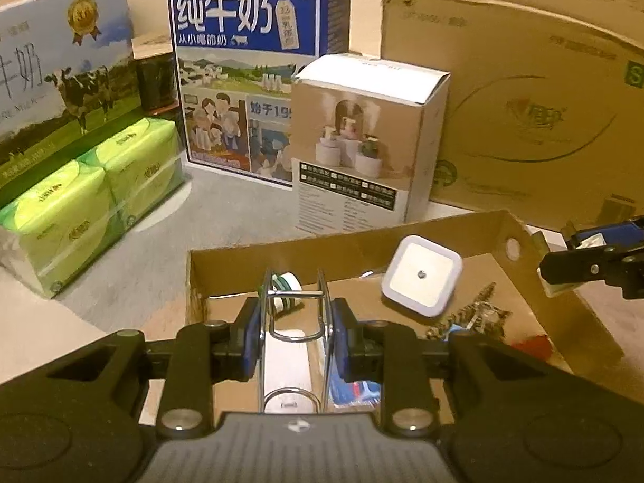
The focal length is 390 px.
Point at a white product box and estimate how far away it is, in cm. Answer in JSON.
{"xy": [361, 140], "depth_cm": 36.2}
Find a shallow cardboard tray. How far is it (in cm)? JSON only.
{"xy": [567, 299], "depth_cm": 29.7}
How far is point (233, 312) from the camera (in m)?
0.359
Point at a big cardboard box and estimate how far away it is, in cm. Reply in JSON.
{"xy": [546, 98], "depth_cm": 37.2}
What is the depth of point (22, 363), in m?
0.292
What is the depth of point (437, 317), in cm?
35.0
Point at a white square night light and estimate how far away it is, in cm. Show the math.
Pixel: (420, 280)
Opposite edges: (407, 309), (436, 244)
Size in the image = sqrt((436 - 407)**2 + (309 - 244)**2) = 71 px
Physical size ~ 6.6 cm
Distance = focal length * physical size / size in the image = 390 * 6.6 / 71 = 36.3 cm
